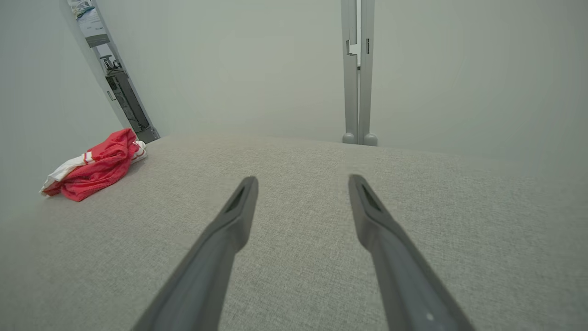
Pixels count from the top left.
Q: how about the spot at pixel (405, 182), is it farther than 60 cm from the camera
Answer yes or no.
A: No
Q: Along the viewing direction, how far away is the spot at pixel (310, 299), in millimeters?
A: 174 mm
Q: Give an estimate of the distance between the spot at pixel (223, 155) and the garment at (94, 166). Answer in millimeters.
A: 215 mm
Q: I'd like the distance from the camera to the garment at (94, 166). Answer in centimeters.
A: 37.3 cm
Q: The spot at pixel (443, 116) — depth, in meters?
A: 0.580 m
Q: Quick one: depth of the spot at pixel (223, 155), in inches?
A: 16.1 in
